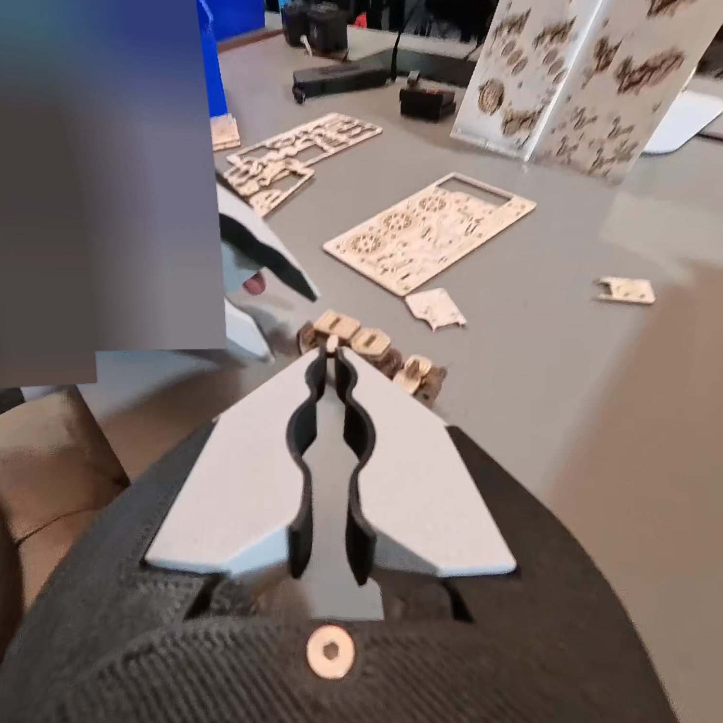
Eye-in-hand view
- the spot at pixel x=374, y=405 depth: 101 mm.
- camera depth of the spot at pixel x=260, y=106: 561 mm.
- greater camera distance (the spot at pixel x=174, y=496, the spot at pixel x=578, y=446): The spot at pixel x=578, y=446.
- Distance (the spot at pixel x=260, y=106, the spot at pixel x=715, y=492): 638 mm.
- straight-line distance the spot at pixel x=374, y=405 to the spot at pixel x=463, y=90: 606 mm.
